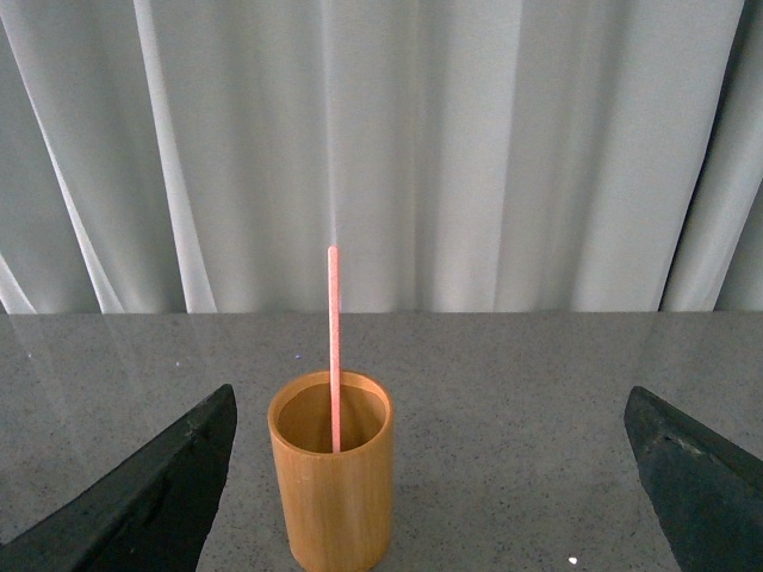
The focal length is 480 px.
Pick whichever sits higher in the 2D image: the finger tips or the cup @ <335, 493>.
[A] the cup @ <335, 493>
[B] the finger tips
B
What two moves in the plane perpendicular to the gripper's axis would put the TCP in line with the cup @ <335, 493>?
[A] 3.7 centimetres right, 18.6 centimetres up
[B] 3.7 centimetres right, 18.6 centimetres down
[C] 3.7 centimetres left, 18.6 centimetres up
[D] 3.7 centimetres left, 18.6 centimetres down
D
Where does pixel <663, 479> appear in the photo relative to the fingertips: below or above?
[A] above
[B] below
B
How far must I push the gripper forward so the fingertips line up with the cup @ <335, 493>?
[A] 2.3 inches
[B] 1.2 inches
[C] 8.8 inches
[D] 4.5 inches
D
